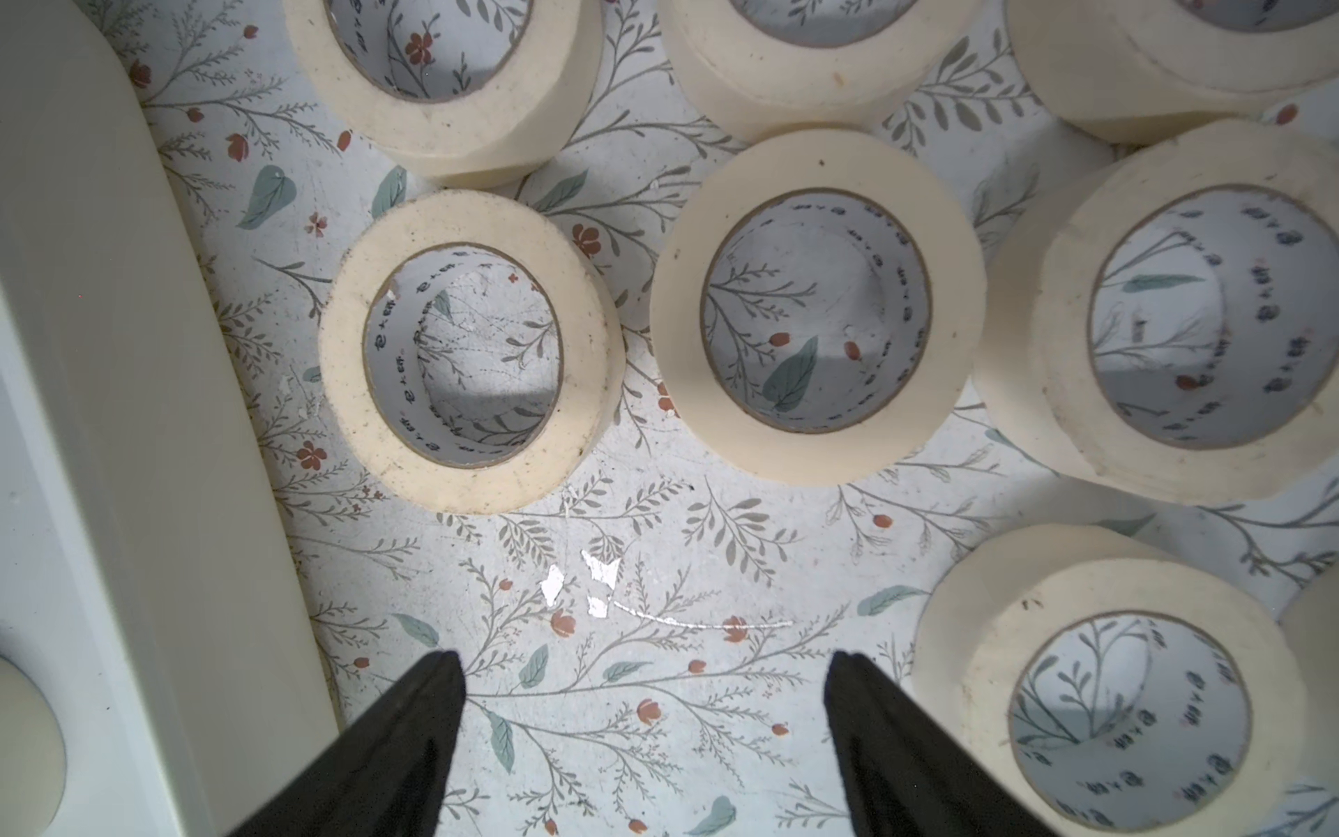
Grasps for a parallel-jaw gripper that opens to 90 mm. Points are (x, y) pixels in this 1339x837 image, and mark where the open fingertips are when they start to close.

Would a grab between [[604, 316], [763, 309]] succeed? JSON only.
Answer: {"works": false, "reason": "blocked"}

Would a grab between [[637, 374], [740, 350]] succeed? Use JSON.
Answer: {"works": true}

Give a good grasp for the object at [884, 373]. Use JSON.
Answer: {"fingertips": [[779, 518], [783, 357]]}

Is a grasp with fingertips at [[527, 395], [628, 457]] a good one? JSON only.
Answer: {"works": true}

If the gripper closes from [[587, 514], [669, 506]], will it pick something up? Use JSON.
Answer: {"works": false, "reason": "misses"}

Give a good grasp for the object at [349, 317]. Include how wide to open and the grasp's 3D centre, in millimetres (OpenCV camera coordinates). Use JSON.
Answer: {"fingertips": [[489, 412], [490, 523]], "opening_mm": 48, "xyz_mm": [-72, 24, 213]}

